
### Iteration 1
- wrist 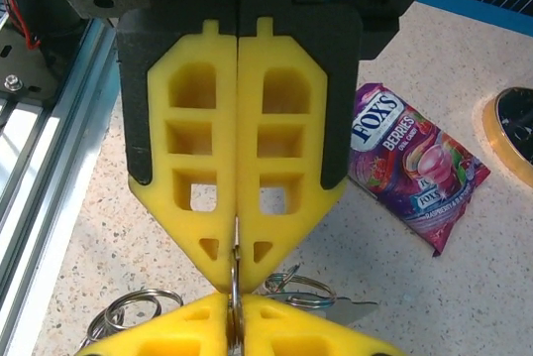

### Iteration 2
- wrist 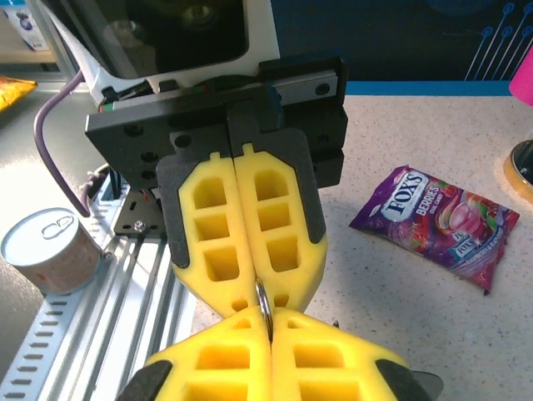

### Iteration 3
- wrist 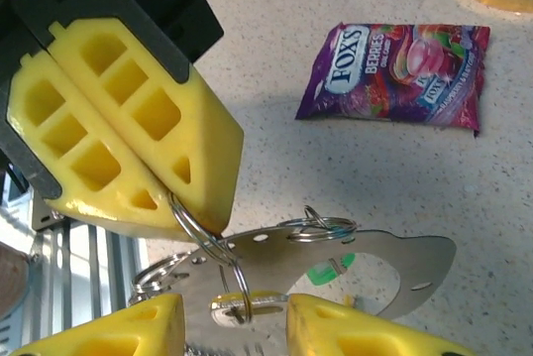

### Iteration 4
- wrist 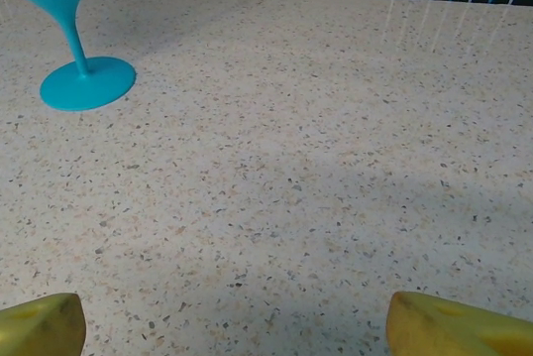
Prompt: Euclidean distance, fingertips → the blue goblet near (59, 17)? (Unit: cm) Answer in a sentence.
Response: Distance from the claw tips to the blue goblet near (59, 17) is estimated at 24.9 centimetres.

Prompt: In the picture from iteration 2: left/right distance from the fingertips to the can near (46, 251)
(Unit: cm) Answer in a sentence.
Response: I need to move sideways to line up with the can near (46, 251), and the move is 22.0 centimetres left.

